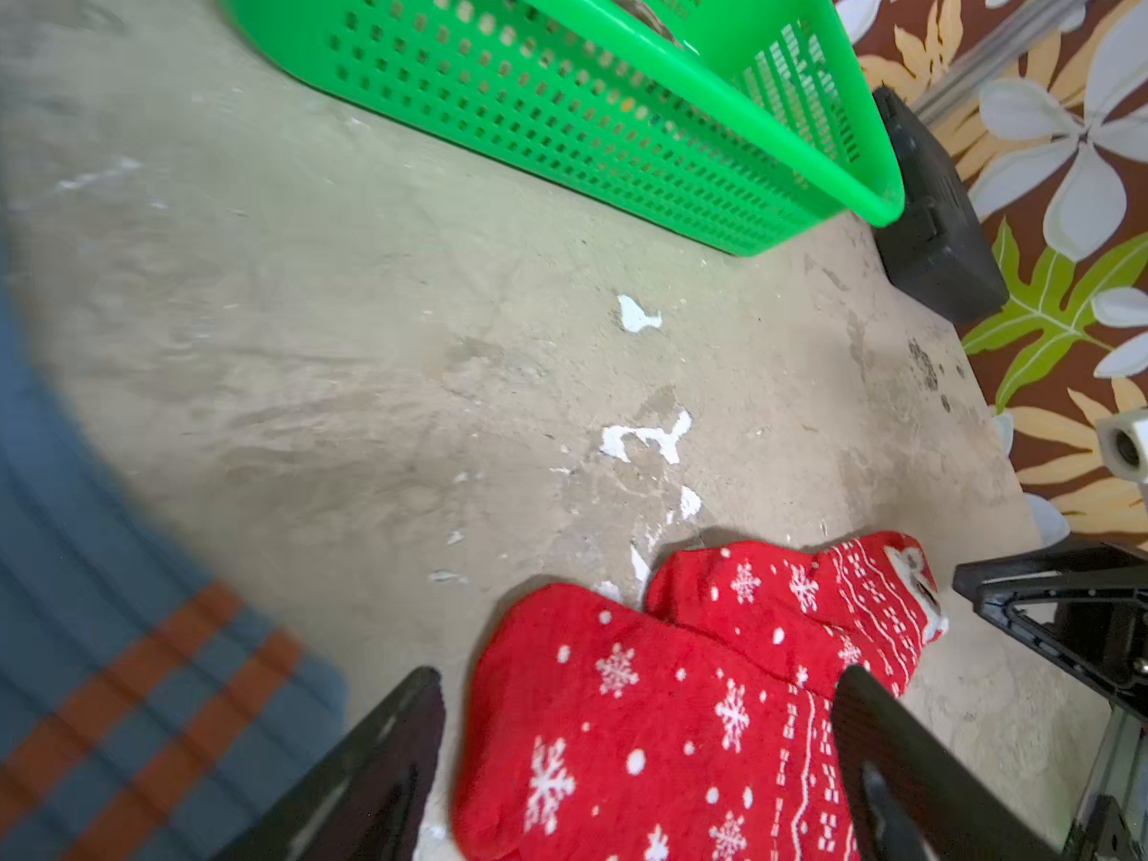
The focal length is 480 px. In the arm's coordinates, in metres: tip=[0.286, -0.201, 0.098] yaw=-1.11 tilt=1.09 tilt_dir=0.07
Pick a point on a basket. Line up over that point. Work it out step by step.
Basket: at (629, 127)
Spot straight below the gripper: (491, 699)
Error right in the picture ≈ 0.008 m
Error up in the picture ≈ 0.210 m
Picture right, in the arm's axes = (cos(yaw), sin(yaw)) = (cos(-1.11), sin(-1.11)) = (0.445, -0.896)
Picture up, in the arm's axes = (-sin(yaw), cos(yaw)) = (0.896, 0.445)
Move = error right × picture right + error up × picture up = 0.008 × (0.445, -0.896) + 0.210 × (0.896, 0.445) = (0.192, 0.086) m
Goal = tip + move = (0.286, -0.201) + (0.192, 0.086) = (0.478, -0.115) m
Length of the move = √(0.192² + 0.086²) = 0.210 m
Lined up already (within 0.02 m)? 0.210 ≥ 0.02, so no
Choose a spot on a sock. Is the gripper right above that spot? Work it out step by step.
Sock: at (839, 608)
Spot straight below the gripper: (491, 699)
Error right in the picture ≈ 0.189 m
Error up in the picture ≈ 0.042 m
Picture right, in the arm's axes = (cos(yaw), sin(yaw)) = (cos(-1.11), sin(-1.11)) = (0.445, -0.896)
Picture up, in the arm's axes = (-sin(yaw), cos(yaw)) = (0.896, 0.445)
Move = error right × picture right + error up × picture up = 0.189 × (0.445, -0.896) + 0.042 × (0.896, 0.445) = (0.122, -0.151) m
Goal = tip + move = (0.286, -0.201) + (0.122, -0.151) = (0.408, -0.352) m
Length of the move = √(0.122² + (-0.151)²) = 0.194 m
Lined up (within 0.02 m)? 0.194 ≥ 0.02, so no
